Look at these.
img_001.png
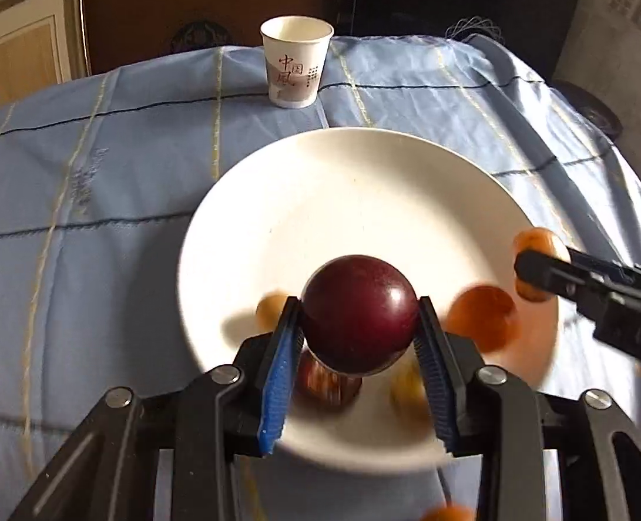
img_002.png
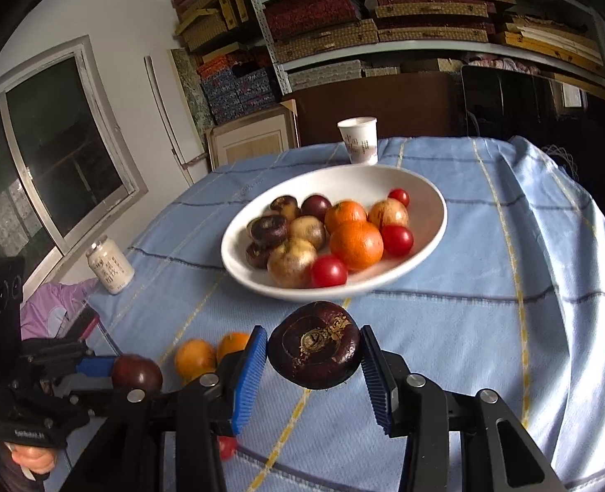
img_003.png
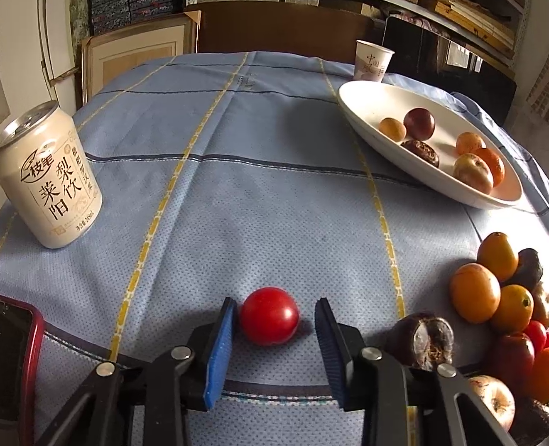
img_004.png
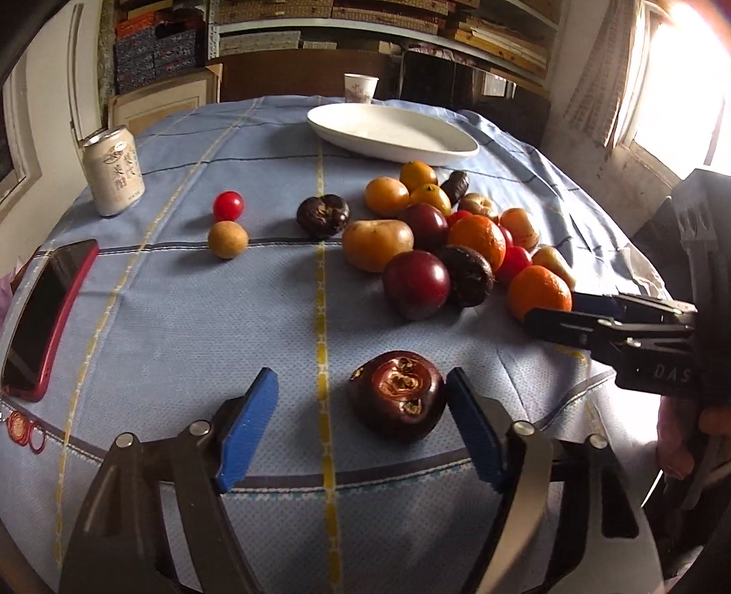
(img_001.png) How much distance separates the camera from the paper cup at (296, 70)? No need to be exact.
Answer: ~0.32 m
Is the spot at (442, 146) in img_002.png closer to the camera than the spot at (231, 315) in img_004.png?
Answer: no
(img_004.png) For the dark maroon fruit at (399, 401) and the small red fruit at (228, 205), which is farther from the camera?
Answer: the small red fruit
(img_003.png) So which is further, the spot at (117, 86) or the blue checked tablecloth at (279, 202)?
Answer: the spot at (117, 86)
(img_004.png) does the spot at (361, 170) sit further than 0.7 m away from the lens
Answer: no
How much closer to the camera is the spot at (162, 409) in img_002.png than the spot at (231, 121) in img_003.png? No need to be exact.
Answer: 0.19 m
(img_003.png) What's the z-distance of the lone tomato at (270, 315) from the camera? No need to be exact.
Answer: ~0.10 m
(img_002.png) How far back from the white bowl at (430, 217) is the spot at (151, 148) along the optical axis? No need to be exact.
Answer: ~1.01 m
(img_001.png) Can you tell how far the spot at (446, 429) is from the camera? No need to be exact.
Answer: ~0.07 m
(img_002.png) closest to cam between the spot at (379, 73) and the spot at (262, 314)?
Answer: the spot at (262, 314)
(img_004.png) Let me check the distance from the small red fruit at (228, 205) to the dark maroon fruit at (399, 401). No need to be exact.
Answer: ~0.19 m
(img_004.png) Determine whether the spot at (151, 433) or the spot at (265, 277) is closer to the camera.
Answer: the spot at (151, 433)
